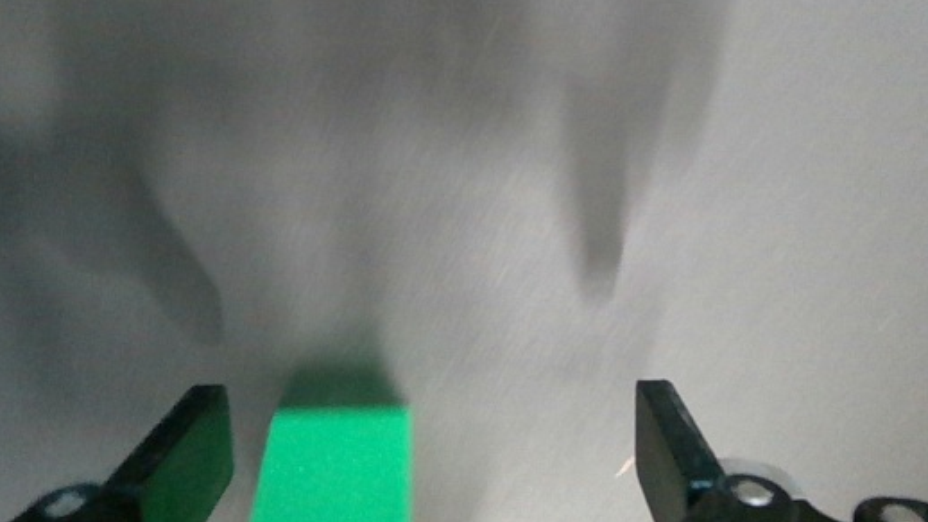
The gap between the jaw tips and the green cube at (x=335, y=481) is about 2.7 centimeters.
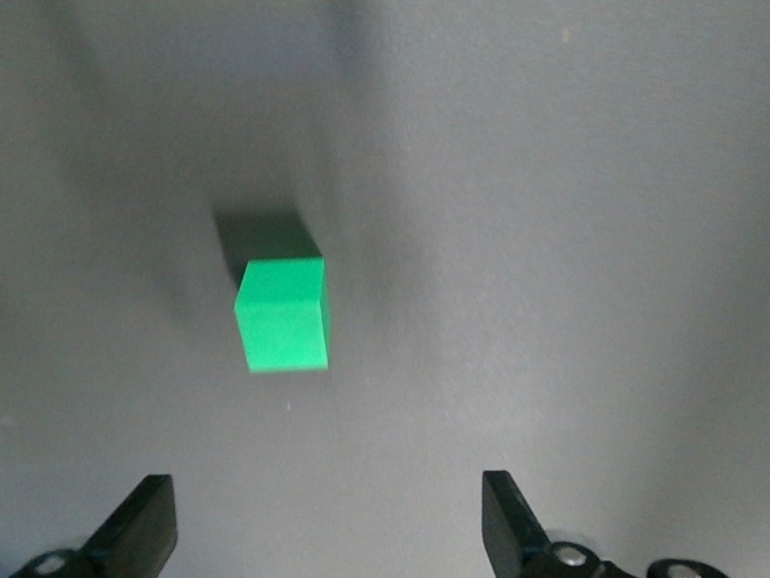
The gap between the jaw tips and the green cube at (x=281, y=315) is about 7.8 centimeters.
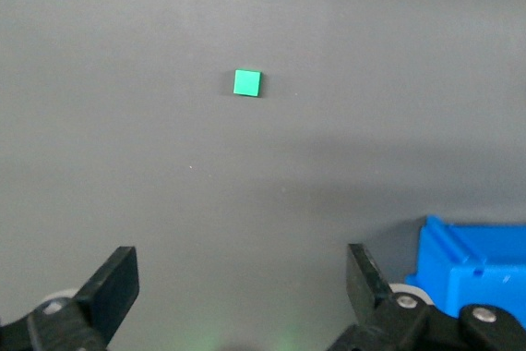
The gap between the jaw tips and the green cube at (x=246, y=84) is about 39.1 centimeters.
